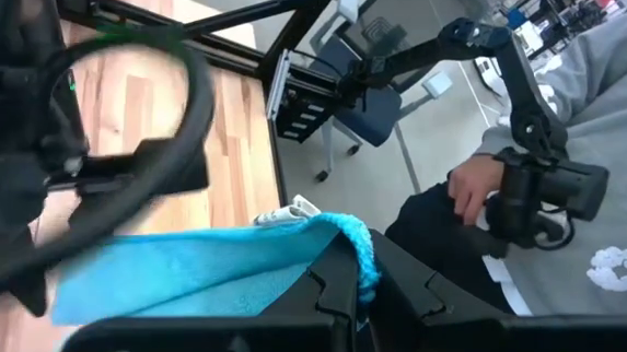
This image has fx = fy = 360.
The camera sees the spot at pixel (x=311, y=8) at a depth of 67.5 centimeters.
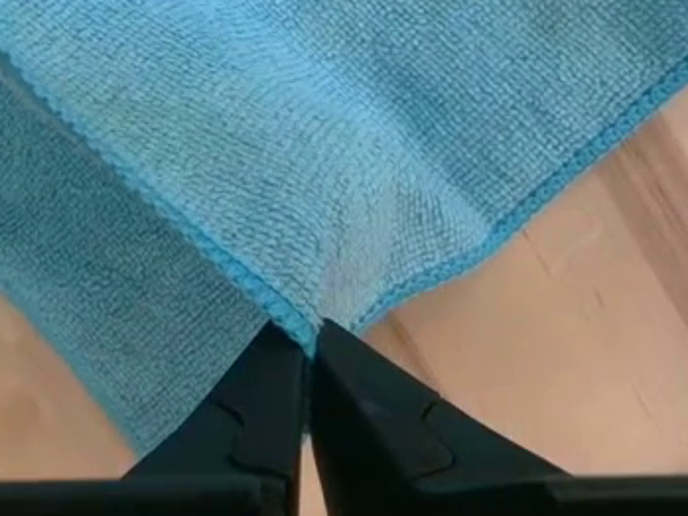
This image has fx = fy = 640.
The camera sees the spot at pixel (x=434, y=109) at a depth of 15.4 centimeters.
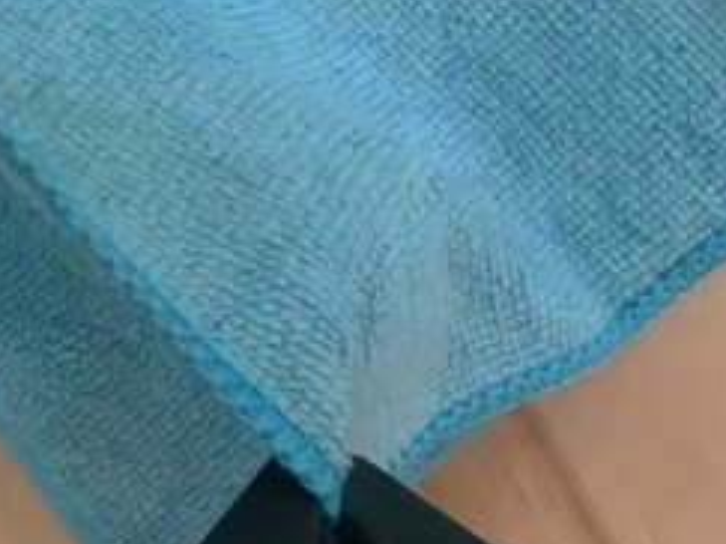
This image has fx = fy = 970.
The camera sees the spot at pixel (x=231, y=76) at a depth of 13.9 centimeters.
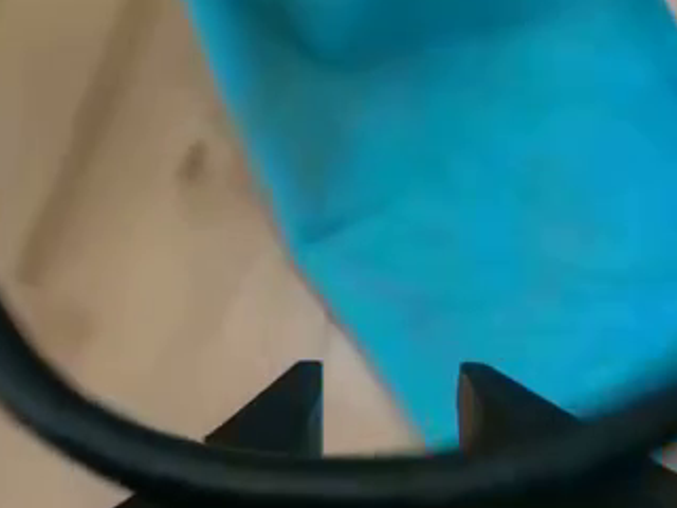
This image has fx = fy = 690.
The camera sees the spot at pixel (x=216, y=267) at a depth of 26.2 centimeters.
